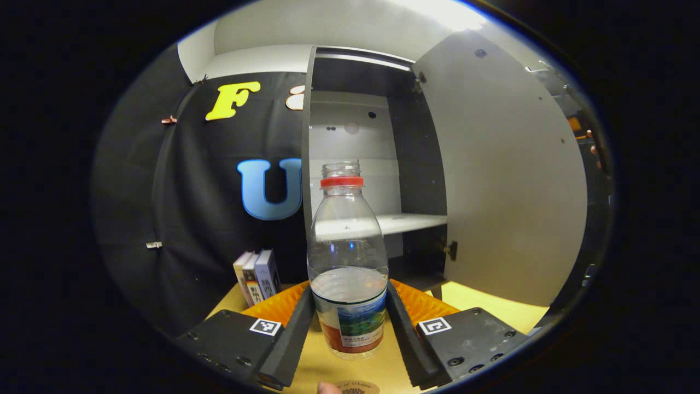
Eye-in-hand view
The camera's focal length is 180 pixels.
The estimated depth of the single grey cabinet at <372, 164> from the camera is 24.8 in.
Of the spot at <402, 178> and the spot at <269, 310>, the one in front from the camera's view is the spot at <269, 310>.
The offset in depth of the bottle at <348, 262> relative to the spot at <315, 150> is -19.1 in.
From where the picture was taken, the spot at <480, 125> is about 10.5 in away.
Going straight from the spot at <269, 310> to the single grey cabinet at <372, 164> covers 23.9 in.
